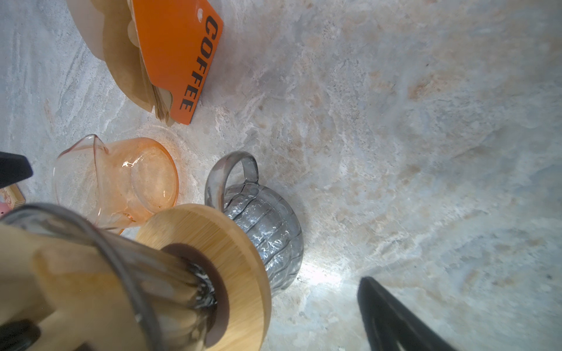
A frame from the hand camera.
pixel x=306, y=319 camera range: 0.208 metres.
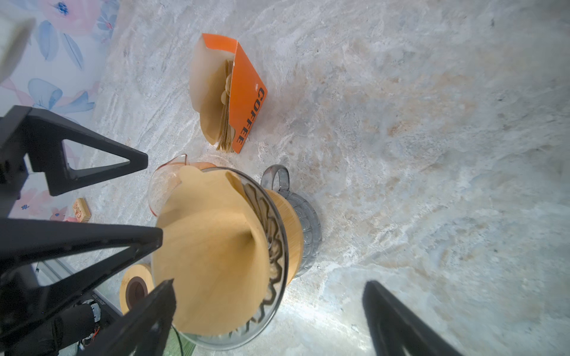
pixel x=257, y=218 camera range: 0.119 metres.
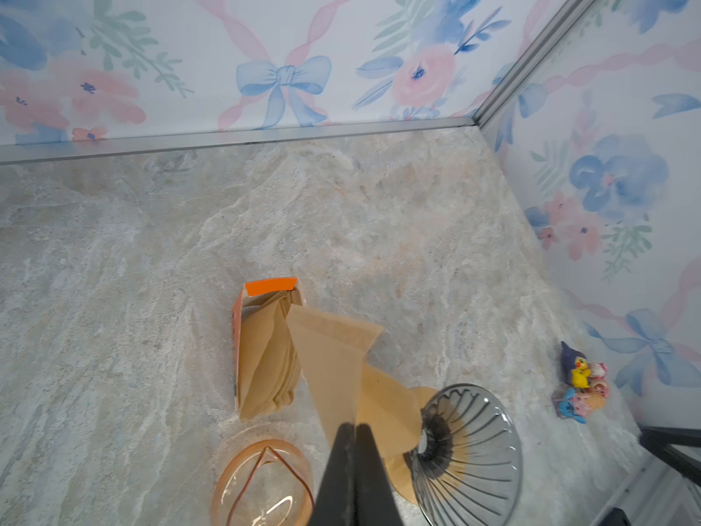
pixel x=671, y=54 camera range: 0.454 metres.
